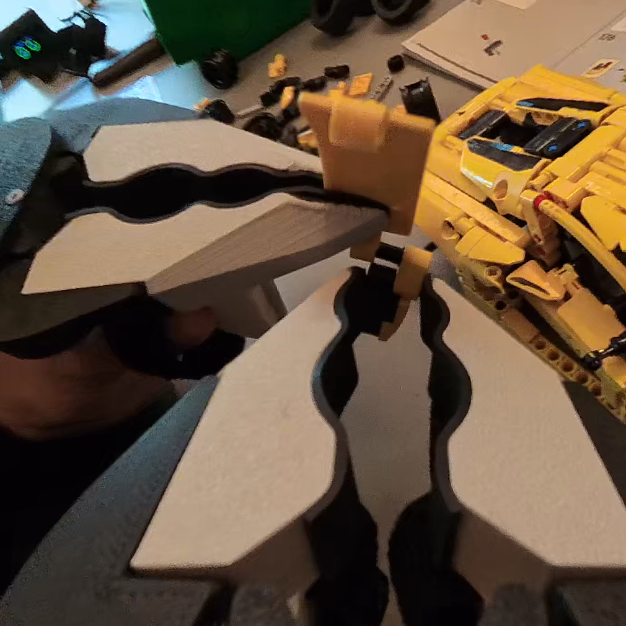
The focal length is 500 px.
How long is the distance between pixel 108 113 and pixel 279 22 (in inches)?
16.30

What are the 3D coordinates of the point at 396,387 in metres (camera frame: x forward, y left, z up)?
(0.241, -0.043, -0.037)

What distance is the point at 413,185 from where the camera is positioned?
0.117 m

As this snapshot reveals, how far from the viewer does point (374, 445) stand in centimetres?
22.9

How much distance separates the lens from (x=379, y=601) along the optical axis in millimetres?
189

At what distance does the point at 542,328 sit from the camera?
0.217m

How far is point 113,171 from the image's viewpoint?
166mm

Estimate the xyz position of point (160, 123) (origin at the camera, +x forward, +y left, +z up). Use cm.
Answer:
(16.8, 4.4, 5.8)

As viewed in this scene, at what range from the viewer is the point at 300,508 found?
0.070 m

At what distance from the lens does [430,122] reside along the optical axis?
0.095 metres

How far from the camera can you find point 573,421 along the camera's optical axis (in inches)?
3.05

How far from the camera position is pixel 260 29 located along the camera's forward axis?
20.70 inches

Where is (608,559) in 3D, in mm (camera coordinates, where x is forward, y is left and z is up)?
(57, -38, -32)

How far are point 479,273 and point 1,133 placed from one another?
182 millimetres
